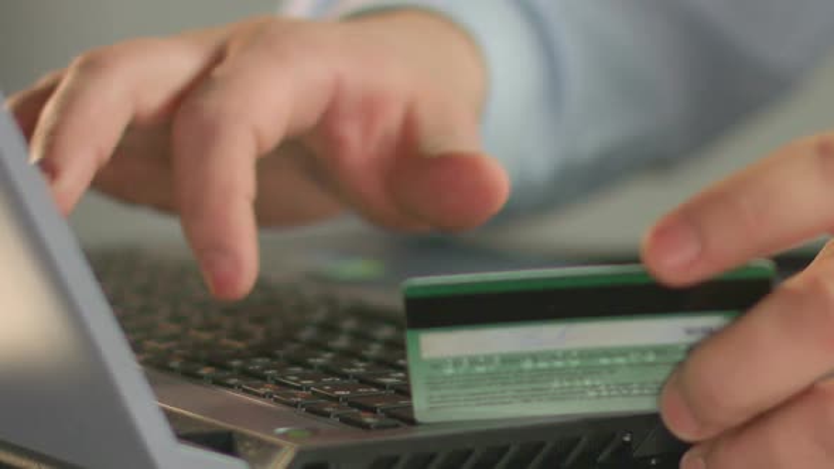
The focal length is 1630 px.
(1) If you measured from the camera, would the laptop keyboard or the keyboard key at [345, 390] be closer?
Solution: The keyboard key.
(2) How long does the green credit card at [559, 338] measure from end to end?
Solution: 8.5 centimeters.
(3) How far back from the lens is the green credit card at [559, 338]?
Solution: 37.6 centimeters.
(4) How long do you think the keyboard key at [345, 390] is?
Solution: 1.8 centimeters.
